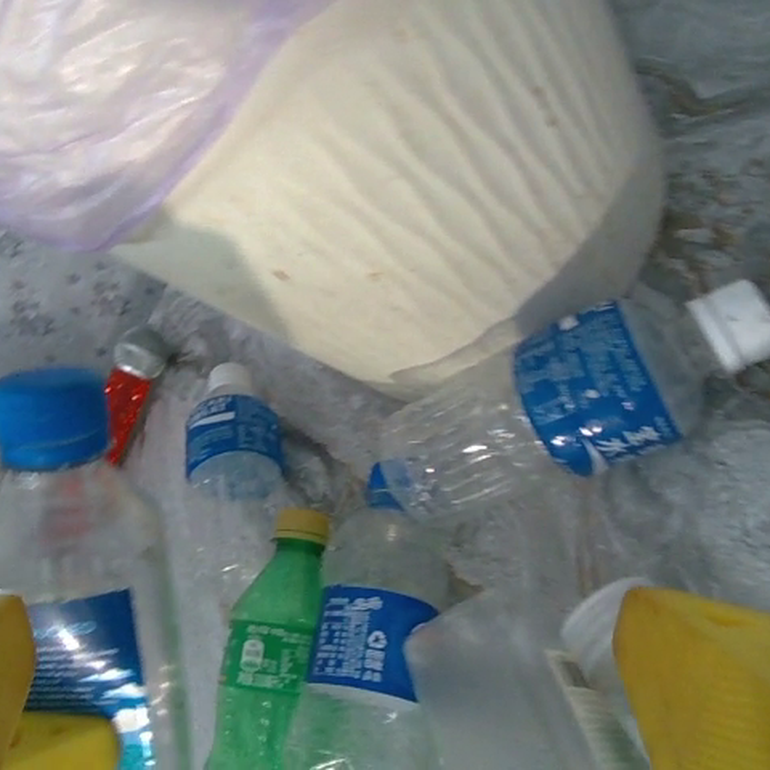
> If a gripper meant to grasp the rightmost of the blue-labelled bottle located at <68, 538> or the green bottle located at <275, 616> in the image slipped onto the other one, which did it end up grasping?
the blue-labelled bottle
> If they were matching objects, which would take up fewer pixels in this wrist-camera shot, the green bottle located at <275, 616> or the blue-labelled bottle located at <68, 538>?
the green bottle
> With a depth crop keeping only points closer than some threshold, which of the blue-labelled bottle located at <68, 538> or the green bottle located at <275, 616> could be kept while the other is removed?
the blue-labelled bottle
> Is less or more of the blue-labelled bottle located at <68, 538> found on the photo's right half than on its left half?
less
